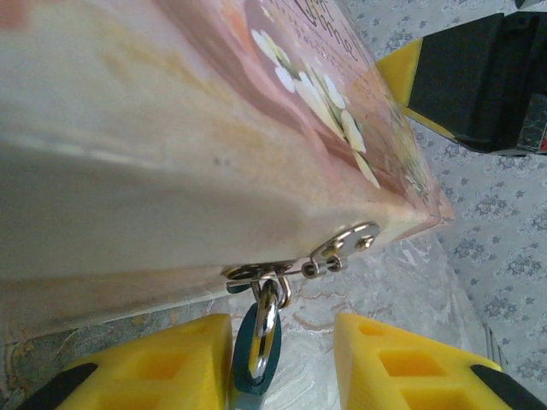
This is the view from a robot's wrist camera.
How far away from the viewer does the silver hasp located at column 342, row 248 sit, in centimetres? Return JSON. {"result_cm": 7.0}
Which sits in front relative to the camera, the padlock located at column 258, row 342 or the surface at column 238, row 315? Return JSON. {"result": "padlock located at column 258, row 342"}
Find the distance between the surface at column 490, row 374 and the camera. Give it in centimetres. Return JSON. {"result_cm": 6.0}
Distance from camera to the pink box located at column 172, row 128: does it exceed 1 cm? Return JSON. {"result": true}
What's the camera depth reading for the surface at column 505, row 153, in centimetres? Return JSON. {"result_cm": 16.8}
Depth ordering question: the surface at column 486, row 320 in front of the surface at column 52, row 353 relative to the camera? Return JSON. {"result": false}
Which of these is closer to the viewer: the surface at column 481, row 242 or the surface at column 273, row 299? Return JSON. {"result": "surface at column 273, row 299"}
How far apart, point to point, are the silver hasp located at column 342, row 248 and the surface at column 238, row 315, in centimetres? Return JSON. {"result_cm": 8.6}
